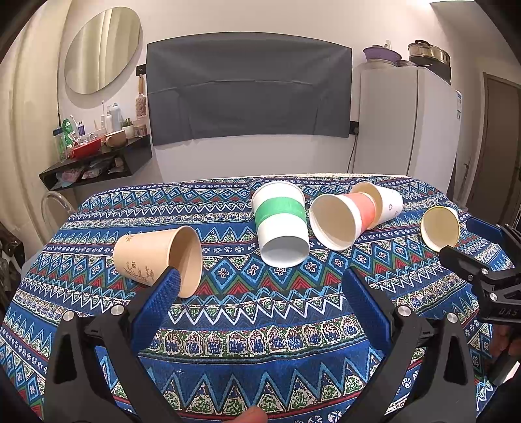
Is the white cup at [277, 203] too wide for gripper fingers that max out at 2 centimeters? Yes or no?
Answer:
Yes.
Destination is the brown cup at [142, 256]. Moving the fridge at [409, 119] there: closer to the camera or farther from the camera?
Answer:
closer
Which side of the image would the fridge at [409, 119] move toward on its way to the white cup at [277, 203], the left or the right?
Answer:
left
The white cup at [277, 203] needs to end up where the brown cup at [142, 256] is; how far left/right, up/down and forward/back should it go by the camera's axes? Give it in cm.
Answer:
left by 12.8 / down by 5.0 / back by 7.1
Relative to the white cup at [277, 203], is the fridge at [409, 119] up or down in the image?
Answer:
up
